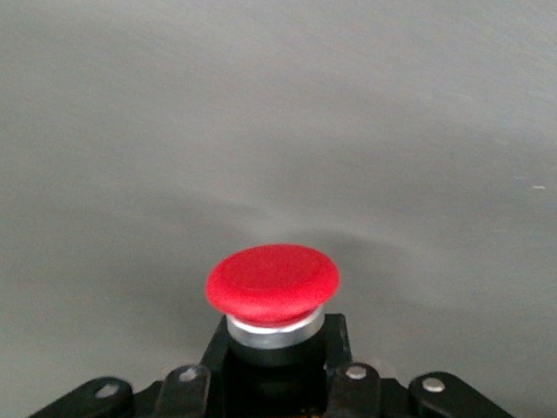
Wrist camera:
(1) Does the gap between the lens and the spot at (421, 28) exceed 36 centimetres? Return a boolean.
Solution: false
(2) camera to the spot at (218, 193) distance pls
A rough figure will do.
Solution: I'd estimate 19 centimetres.
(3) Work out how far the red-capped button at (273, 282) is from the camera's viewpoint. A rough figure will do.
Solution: Approximately 13 centimetres.
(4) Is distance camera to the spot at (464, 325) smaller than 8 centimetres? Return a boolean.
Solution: false
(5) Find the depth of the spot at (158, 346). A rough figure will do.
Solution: Approximately 22 centimetres.
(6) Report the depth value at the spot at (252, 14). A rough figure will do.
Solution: Maybe 17 centimetres.
